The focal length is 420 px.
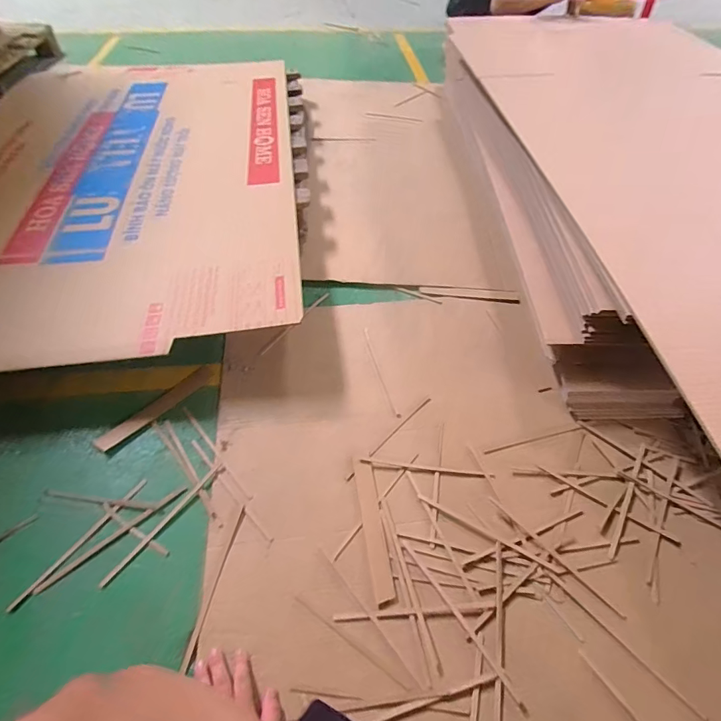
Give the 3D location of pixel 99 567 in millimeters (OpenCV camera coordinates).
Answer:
(-401, 318, 638)

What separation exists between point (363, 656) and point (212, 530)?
0.29 m

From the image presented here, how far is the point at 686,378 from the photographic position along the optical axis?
0.66 metres

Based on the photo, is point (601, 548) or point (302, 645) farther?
point (601, 548)

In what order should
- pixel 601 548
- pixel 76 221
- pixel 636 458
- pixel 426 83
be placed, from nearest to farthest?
pixel 601 548 → pixel 636 458 → pixel 76 221 → pixel 426 83

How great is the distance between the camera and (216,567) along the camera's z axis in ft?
2.09

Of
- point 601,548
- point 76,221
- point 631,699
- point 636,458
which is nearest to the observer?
point 631,699

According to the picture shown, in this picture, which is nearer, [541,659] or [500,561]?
[541,659]

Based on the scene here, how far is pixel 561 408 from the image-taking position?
0.82m

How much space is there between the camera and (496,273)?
108.0 centimetres

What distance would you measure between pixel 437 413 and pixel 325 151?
1155 mm

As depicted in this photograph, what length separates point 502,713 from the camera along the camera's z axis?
53.2 cm

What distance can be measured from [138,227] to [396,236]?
672 millimetres

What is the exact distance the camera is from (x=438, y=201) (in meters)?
1.28

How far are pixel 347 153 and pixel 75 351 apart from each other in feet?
3.62

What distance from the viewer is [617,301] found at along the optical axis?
2.263 ft

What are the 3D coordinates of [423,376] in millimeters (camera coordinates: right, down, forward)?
(132, 34, 868)

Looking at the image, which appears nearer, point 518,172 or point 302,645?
point 302,645

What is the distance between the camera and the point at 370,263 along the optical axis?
112.4 cm

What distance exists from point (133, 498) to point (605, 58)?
2045 millimetres

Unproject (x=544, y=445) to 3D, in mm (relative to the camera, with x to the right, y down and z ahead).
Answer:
(342, 159, 774)

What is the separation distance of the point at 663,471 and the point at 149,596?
0.87 m

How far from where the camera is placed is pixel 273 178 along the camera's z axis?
1.14 meters
